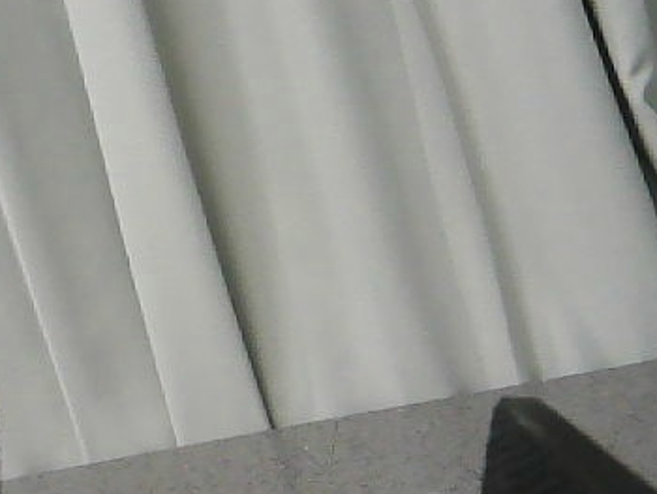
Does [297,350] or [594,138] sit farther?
[297,350]

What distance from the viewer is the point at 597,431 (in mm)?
733

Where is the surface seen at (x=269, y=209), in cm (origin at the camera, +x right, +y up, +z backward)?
(-5.4, 3.4, -84.0)

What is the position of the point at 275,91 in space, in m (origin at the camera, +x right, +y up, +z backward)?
(-0.046, 0.136, -0.802)

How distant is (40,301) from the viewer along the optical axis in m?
0.849

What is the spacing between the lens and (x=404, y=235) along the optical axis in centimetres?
82.5

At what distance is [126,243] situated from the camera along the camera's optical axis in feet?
2.735

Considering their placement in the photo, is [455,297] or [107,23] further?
[455,297]

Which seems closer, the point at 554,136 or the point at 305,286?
the point at 554,136

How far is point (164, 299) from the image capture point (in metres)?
0.843

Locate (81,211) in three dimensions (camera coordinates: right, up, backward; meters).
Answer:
(-0.227, 0.033, -0.840)

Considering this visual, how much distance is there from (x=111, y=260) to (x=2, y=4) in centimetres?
24.7

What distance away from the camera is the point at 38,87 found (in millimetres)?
804

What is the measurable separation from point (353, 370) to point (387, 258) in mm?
113

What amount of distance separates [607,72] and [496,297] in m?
0.210

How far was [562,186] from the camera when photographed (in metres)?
0.805

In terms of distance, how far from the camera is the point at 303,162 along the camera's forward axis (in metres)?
0.819

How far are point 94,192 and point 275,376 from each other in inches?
9.45

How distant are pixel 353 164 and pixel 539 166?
0.510ft

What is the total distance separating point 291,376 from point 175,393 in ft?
0.365

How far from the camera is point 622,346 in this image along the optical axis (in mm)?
832
